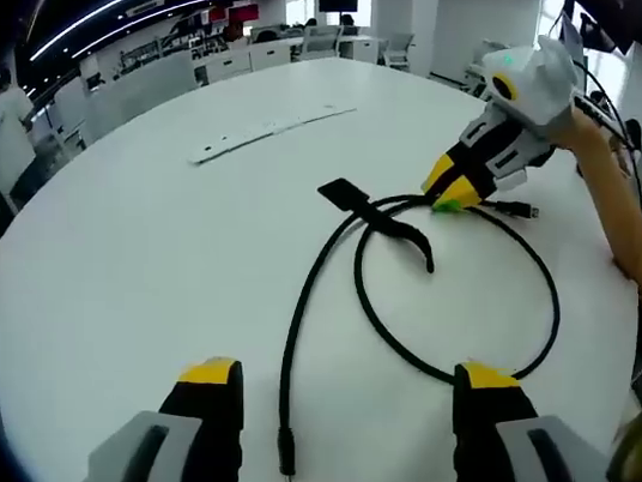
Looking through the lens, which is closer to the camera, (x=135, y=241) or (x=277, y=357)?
(x=277, y=357)

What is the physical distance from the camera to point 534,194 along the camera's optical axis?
0.26m

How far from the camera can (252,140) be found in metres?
0.35

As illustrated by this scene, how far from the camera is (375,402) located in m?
0.13

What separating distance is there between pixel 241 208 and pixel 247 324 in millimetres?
125

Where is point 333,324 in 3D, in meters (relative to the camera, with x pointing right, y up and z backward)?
(0.008, -0.057, -0.166)

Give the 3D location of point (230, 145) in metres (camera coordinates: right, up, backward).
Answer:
(-0.134, 0.138, -0.335)

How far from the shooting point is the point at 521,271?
0.18 m

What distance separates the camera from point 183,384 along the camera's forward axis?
0.240 feet

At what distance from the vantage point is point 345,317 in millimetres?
169

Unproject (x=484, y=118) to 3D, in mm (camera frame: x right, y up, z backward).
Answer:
(162, 126, -194)

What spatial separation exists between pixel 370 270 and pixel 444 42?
187.03 inches

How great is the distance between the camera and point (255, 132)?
360 millimetres

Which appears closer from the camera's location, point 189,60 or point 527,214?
point 527,214

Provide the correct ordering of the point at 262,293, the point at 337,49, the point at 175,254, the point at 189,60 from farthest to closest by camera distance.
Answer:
the point at 337,49, the point at 189,60, the point at 175,254, the point at 262,293

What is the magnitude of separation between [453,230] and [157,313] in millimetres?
275

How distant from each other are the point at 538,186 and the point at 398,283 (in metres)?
0.31

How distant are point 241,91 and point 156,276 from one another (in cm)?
55.2

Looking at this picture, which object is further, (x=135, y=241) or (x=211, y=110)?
(x=211, y=110)

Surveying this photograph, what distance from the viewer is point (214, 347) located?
15.6cm

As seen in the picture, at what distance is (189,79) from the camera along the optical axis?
1449mm

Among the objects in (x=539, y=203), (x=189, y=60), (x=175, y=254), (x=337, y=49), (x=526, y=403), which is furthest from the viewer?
(x=337, y=49)

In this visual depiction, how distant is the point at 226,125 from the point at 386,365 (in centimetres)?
43.4
